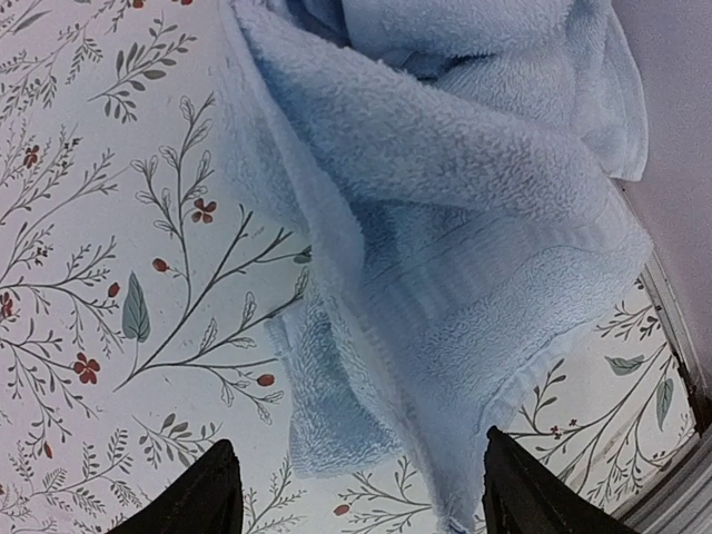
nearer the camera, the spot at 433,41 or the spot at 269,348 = The spot at 433,41
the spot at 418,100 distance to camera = 0.074m
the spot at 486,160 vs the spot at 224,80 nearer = The spot at 486,160
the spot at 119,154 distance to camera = 0.157m
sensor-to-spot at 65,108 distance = 0.156m
